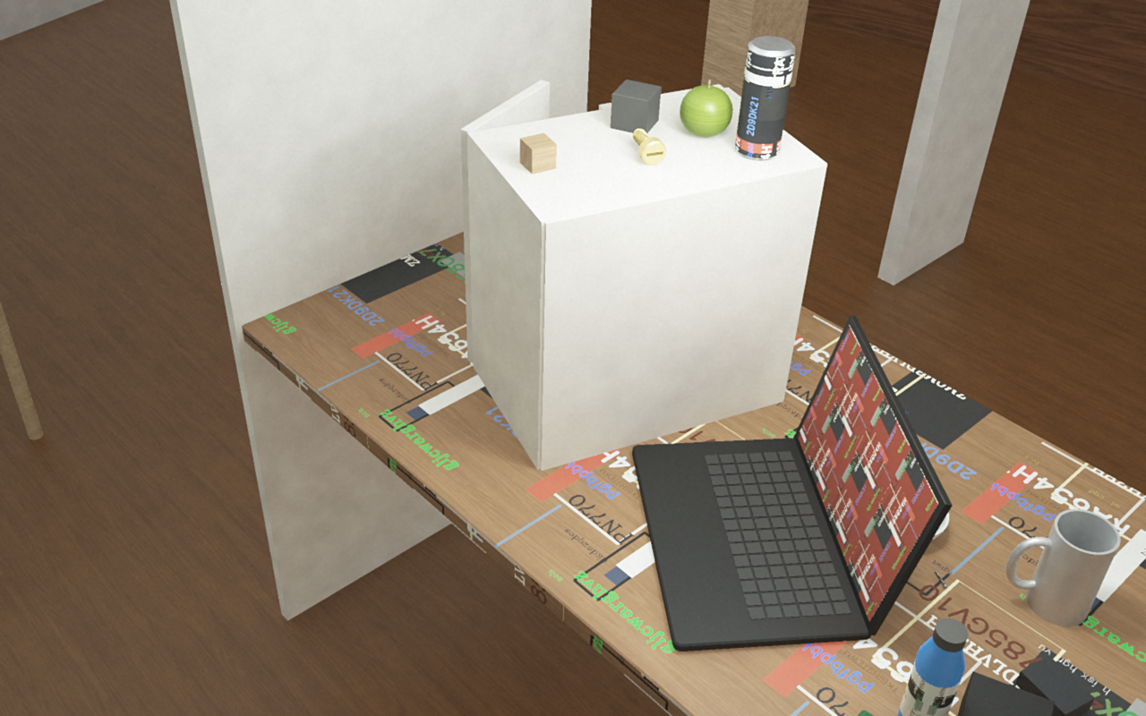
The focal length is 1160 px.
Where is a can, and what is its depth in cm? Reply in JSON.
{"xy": [765, 98], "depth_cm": 130.6}
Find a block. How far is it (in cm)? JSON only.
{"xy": [1056, 687], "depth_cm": 118.2}
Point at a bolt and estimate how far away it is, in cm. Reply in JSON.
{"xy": [649, 148], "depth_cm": 132.4}
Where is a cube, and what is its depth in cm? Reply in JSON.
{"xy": [538, 153], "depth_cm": 130.3}
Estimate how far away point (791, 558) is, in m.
1.32
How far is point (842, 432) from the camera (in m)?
1.36
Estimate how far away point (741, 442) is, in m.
1.48
